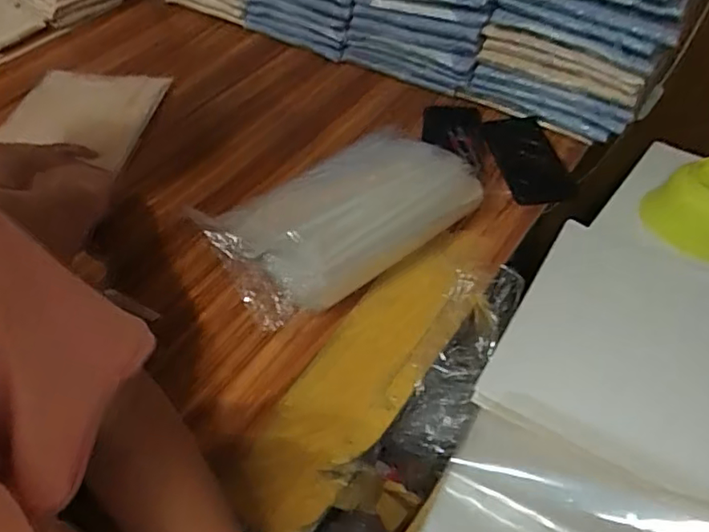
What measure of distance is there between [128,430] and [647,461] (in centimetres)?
40.9

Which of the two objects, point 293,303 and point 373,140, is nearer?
point 293,303

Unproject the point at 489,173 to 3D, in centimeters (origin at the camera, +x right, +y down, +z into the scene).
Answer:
(16.6, -11.3, 74.9)

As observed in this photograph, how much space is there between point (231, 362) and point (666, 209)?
511 millimetres

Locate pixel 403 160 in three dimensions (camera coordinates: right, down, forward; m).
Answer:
(0.057, -0.124, 0.707)

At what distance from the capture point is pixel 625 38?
73.9cm

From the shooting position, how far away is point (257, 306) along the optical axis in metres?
0.59

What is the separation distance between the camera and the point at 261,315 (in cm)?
59.5

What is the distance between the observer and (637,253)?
2.234ft

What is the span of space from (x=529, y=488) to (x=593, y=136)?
0.54 metres

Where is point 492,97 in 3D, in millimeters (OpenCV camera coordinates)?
(199, -244, 884)

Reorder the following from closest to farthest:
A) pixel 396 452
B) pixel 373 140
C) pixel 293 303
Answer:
pixel 293 303
pixel 396 452
pixel 373 140

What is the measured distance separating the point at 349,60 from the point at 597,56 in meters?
0.39

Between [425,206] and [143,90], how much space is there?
0.51m

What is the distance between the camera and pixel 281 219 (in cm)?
62.8

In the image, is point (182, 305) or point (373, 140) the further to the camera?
point (373, 140)

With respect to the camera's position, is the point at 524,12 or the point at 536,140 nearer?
the point at 524,12

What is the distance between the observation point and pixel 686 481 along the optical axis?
0.48 metres

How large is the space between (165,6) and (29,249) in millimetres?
1079

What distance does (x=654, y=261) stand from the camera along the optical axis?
0.68 m

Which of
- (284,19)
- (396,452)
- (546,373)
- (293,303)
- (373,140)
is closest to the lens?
(546,373)

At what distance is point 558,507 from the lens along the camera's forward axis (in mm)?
462

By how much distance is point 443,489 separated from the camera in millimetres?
493
